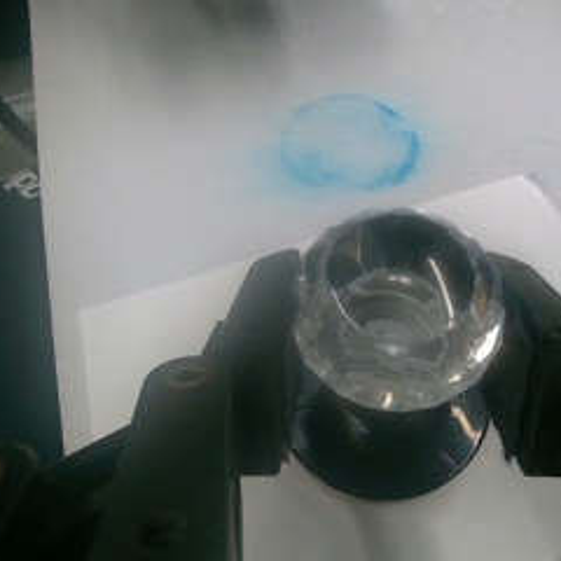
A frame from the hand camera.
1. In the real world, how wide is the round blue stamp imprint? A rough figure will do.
~5cm
